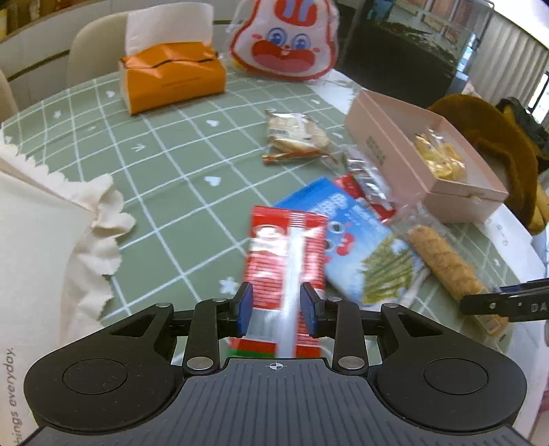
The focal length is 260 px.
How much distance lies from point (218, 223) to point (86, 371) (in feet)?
0.562

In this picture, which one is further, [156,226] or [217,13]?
[217,13]

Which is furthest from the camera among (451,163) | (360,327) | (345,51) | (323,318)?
(345,51)

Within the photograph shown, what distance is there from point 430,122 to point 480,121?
41.0cm

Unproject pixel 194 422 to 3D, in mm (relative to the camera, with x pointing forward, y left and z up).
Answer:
(40, 17, -40)

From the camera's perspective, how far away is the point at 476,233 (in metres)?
0.279

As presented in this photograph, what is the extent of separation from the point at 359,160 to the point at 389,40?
200.9 cm

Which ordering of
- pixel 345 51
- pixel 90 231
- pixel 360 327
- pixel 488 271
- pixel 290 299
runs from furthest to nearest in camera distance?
pixel 345 51
pixel 488 271
pixel 90 231
pixel 290 299
pixel 360 327

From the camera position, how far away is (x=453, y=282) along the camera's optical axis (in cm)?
19.2

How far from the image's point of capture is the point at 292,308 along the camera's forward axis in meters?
0.147

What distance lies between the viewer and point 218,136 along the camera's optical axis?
28.7 centimetres

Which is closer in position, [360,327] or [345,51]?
[360,327]

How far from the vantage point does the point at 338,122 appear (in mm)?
369

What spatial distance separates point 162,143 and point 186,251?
148 millimetres

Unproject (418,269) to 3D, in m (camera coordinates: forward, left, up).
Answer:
(0.209, -0.133, -0.039)

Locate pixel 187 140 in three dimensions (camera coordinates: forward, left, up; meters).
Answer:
(0.273, 0.100, 0.100)

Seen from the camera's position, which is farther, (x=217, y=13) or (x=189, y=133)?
(x=217, y=13)

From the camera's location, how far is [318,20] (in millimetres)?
350

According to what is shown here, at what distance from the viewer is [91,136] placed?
0.828 feet

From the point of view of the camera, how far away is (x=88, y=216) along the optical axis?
0.172m

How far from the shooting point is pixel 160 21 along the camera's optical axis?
24.3cm

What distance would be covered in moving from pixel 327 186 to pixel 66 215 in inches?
9.12

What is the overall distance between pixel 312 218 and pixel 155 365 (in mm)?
145
